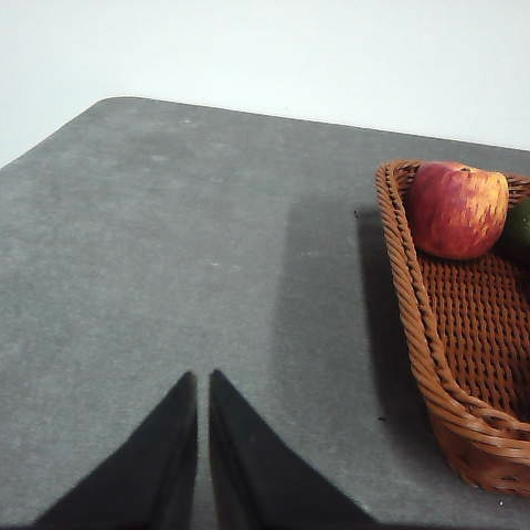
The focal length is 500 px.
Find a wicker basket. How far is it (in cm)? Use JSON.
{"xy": [474, 328], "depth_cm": 32.1}
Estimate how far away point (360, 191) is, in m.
0.51
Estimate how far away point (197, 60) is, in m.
0.67
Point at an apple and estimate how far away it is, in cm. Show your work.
Pixel: (456, 201)
Edge pixels: (444, 256), (466, 165)
Span in the image = sqrt((466 - 444)**2 + (256 - 165)**2) = 94 px
Actual span ~ 6.7 cm
Depth = focal length * actual span / span in the image = 500 * 6.7 / 94 = 35.6 cm
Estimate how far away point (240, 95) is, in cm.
68.7
